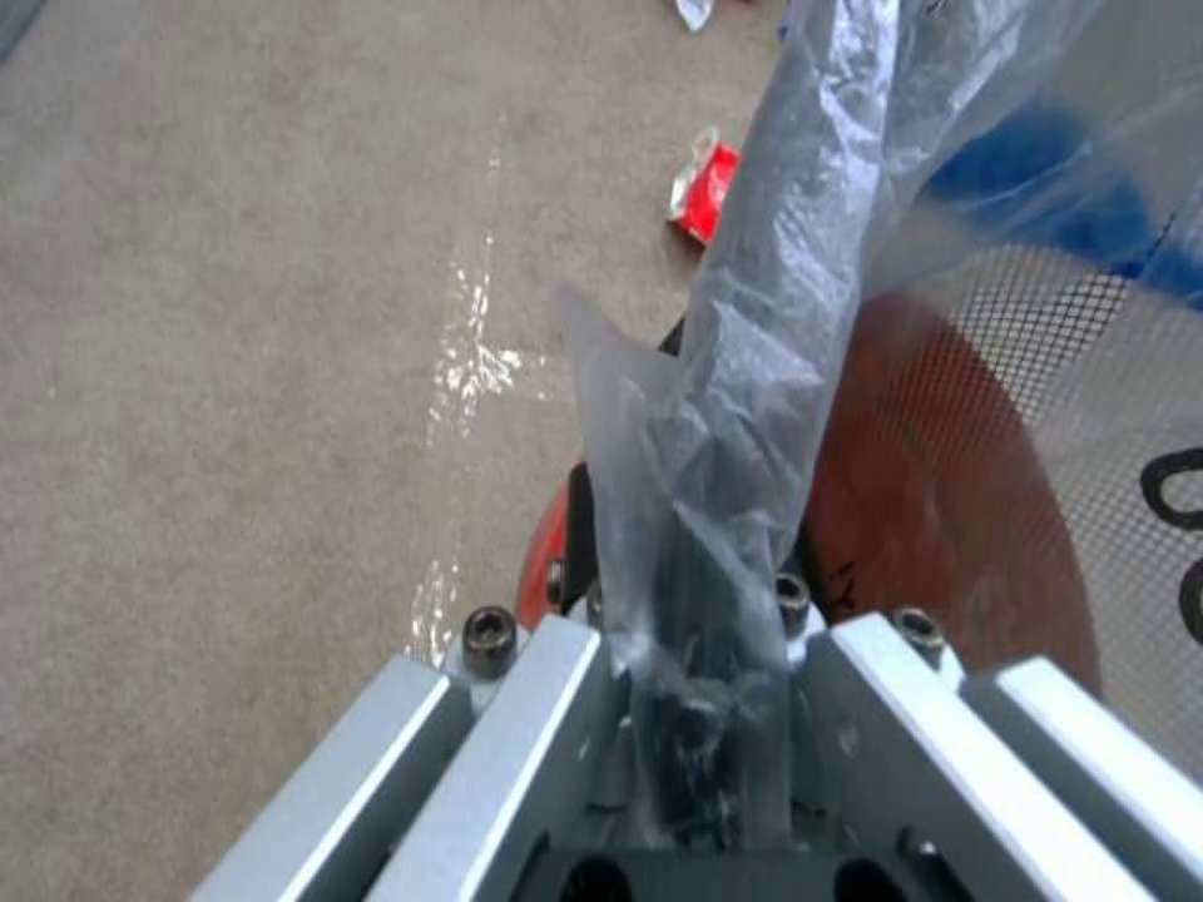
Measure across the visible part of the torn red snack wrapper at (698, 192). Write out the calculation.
True span: about 11.8 cm
Endpoints: (686, 231), (718, 133)
Span in the image = sqrt((718 - 686)^2 + (231 - 133)^2) = 103 px
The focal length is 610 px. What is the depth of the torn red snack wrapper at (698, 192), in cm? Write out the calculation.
Distance = focal length * true span / span in the image = 610 * 11.8 / 103 = 69.9 cm
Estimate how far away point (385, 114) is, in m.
0.73
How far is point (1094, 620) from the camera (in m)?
0.20
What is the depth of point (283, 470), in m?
0.53
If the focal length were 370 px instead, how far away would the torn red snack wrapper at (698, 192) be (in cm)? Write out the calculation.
Distance = focal length * true span / span in the image = 370 * 11.8 / 103 = 42.4 cm
